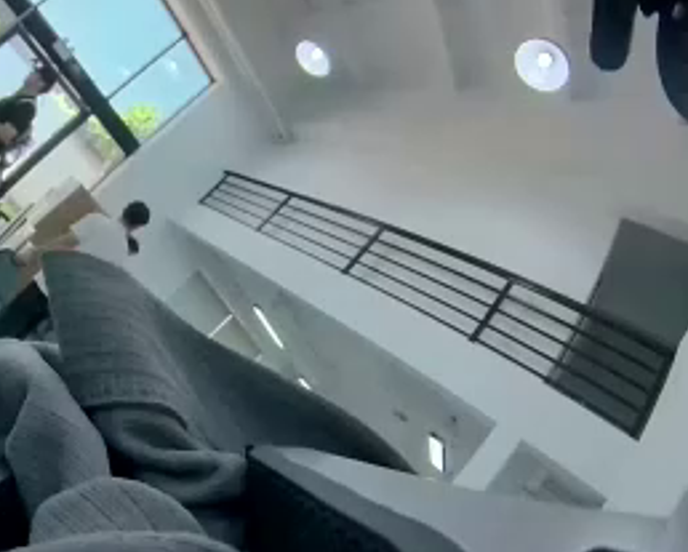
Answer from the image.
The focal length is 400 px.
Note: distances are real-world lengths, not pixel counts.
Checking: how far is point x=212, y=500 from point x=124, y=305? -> 0.06 m
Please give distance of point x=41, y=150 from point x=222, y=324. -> 3.53 m
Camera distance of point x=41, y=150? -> 3.73 m
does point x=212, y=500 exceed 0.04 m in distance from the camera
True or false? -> true
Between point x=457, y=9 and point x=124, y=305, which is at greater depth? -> point x=457, y=9
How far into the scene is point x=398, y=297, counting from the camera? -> 4.32 m
